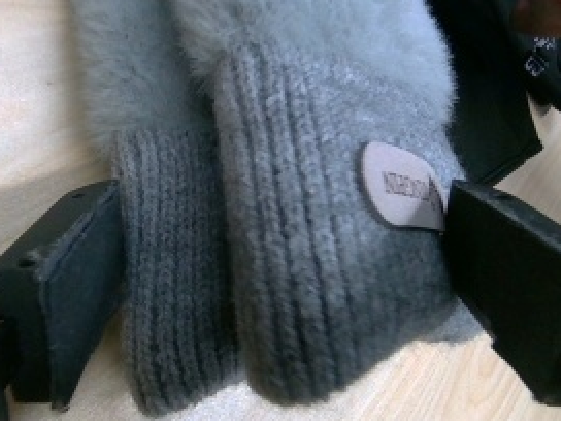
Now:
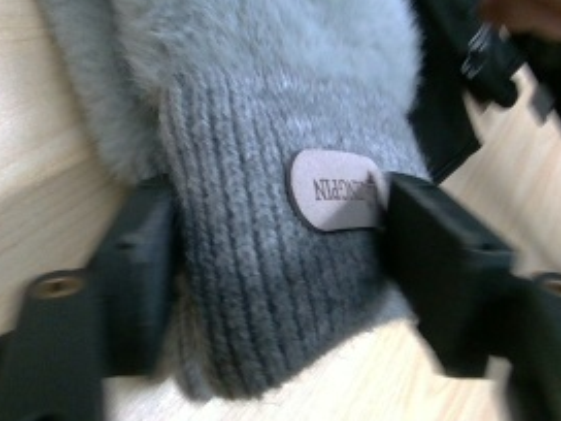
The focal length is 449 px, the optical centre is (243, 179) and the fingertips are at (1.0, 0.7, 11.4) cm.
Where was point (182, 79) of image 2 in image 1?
[255, 49]
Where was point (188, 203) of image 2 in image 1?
[251, 179]
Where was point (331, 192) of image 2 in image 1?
[398, 188]
